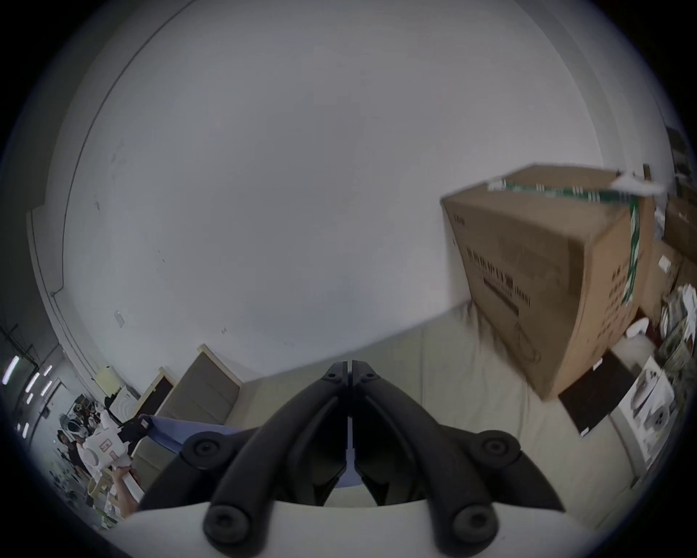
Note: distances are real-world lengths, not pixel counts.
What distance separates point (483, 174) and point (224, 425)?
181.7 cm

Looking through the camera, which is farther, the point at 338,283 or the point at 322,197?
the point at 338,283

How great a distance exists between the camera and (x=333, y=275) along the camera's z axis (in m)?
0.860

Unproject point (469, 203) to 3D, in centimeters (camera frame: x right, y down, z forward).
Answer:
(37.3, -23.4, 53.5)

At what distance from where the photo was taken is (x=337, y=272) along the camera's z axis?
0.855m

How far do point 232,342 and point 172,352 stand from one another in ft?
2.374

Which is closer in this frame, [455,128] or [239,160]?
[455,128]

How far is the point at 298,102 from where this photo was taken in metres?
0.582

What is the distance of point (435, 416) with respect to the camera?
0.503m

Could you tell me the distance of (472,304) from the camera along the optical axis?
83.9 centimetres

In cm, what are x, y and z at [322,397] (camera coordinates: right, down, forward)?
(-1.0, 4.8, 7.4)

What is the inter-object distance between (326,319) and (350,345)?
0.636ft

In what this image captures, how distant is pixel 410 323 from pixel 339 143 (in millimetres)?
833

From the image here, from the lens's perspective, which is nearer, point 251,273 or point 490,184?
point 490,184

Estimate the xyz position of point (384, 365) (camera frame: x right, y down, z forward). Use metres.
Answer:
(0.153, 0.358, 0.807)

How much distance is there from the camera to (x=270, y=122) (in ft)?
2.009

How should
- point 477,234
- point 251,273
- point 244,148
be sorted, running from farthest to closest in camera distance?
point 251,273 → point 244,148 → point 477,234

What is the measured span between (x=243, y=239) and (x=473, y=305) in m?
1.063

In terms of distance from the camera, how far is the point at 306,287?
34.85 inches

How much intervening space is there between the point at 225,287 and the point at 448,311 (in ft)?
3.529

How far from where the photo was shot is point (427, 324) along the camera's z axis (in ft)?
2.920

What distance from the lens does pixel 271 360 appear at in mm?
1081

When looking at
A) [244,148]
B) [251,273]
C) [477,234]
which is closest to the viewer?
[477,234]
